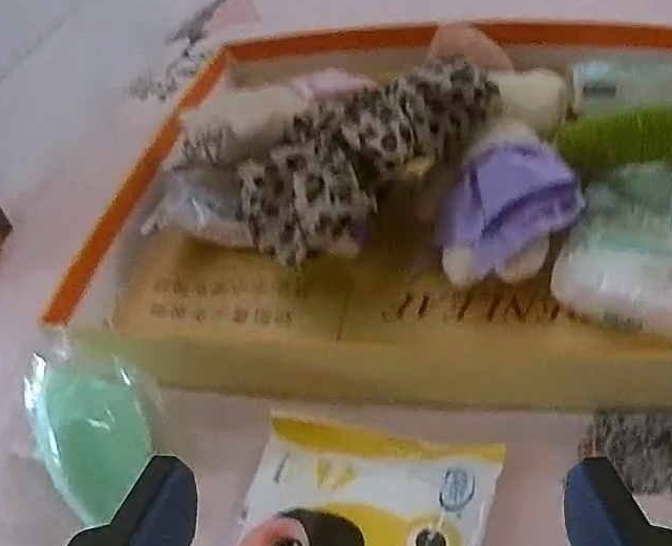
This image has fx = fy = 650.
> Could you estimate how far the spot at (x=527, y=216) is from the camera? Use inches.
8.5
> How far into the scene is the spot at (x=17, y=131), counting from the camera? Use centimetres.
37.4
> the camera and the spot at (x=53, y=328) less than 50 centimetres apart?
Yes.
